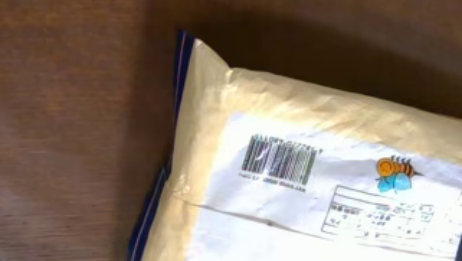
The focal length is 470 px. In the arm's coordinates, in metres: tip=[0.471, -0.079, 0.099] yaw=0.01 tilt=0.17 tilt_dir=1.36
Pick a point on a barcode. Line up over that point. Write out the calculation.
Barcode: pixel (279, 159)
Where the gripper would land: (222, 118)
Gap right in the image ≈ 0.021 m
Gap up in the image ≈ -0.017 m
Image right, in the arm's axes = (cos(yaw), sin(yaw)) = (cos(0.01), sin(0.01)) = (1.000, 0.010)
Image up, in the arm's axes = (-sin(yaw), cos(yaw)) = (-0.010, 1.000)
Move = gap right · image right + gap up · image up = 0.021 · (1.000, 0.010) + (-0.017) · (-0.010, 1.000) = (0.021, -0.017) m
Goal = tip + move = (0.471, -0.079) + (0.021, -0.017) = (0.492, -0.096) m
Distance to move = √(0.021² + (-0.017)²) = 0.027 m
Already lined up (within 0.02 m)? 0.027 ≥ 0.02, so no
